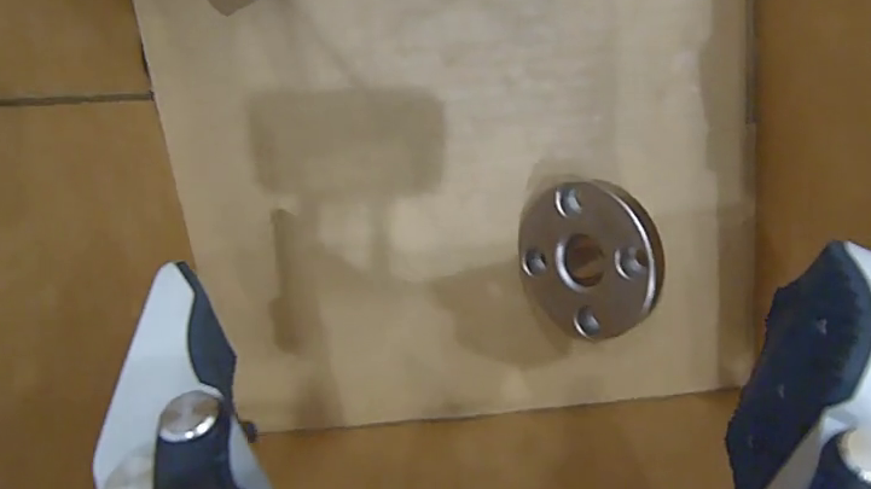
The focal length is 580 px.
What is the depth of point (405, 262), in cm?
22.6
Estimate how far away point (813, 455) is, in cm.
7.3
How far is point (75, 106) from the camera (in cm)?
16.9
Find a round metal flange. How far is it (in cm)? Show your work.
Position in the image: (591, 252)
Edge pixels: (591, 180), (591, 339)
Apparent size = 339 − 180 = 159 px
Physical size ≈ 5.8 cm
Distance from the camera = focal length × physical size ÷ apparent size = 580 × 5.8 ÷ 159 = 21.2 cm
